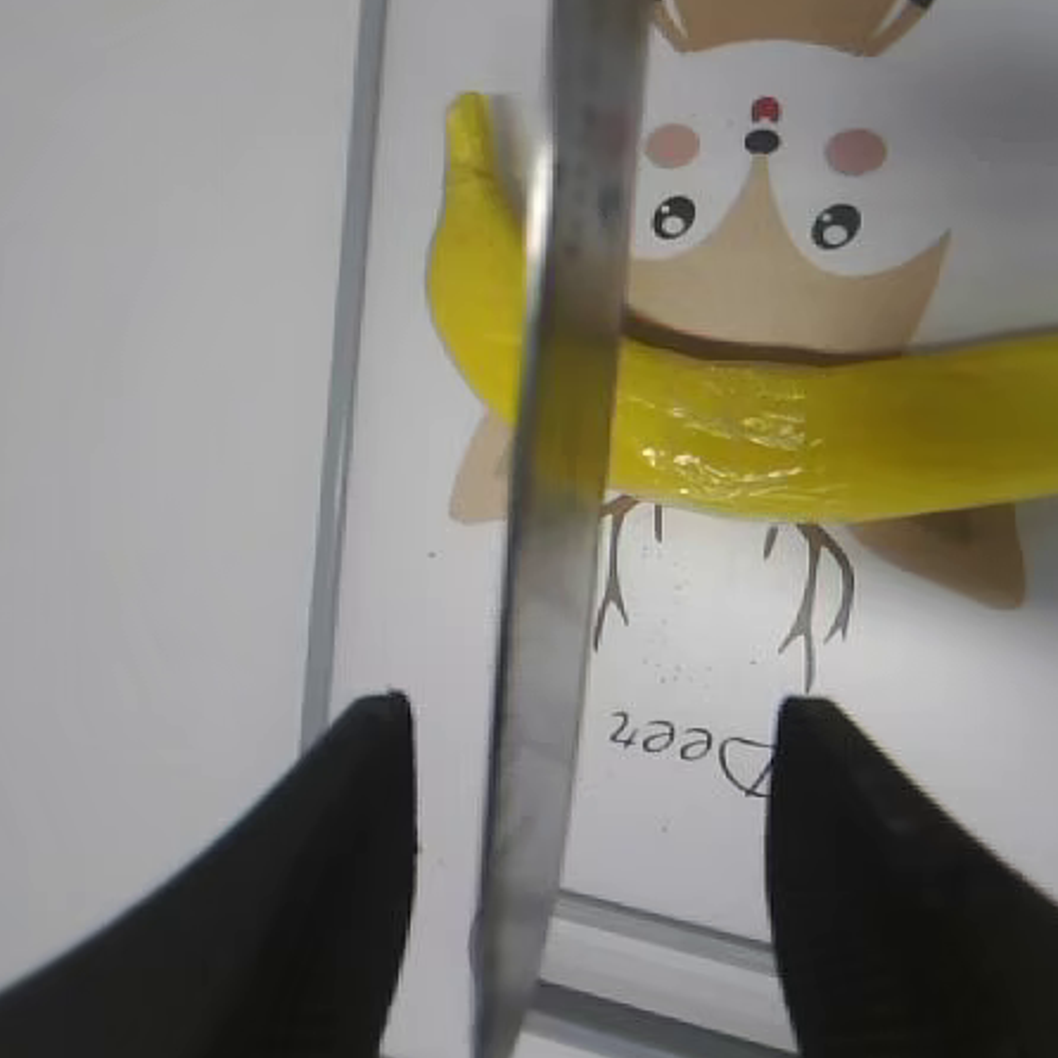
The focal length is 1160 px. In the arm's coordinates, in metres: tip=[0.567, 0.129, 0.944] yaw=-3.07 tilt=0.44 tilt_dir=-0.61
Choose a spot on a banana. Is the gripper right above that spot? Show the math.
Banana: at (1047, 411)
Where the gripper would land: (815, 547)
Offset right in the picture ≈ 0.047 m
Offset up in the picture ≈ 0.034 m
Picture right, in the arm's axes = (cos(yaw), sin(yaw)) = (cos(-3.07), sin(-3.07)) = (-0.997, -0.072)
Picture up, in the arm's axes = (-sin(yaw), cos(yaw)) = (0.072, -0.997)
Move = offset right * picture right + offset up * picture up = 0.047 * (-0.997, -0.072) + 0.034 * (0.072, -0.997) = (-0.044, -0.037) m
Goal = tip + move = (0.567, 0.129) + (-0.044, -0.037) = (0.523, 0.092) m
Length of the move = sqrt((-0.044)^2 + (-0.037)^2) = 0.057 m
Lined up (within 0.02 m)? 0.057 >= 0.02, so no
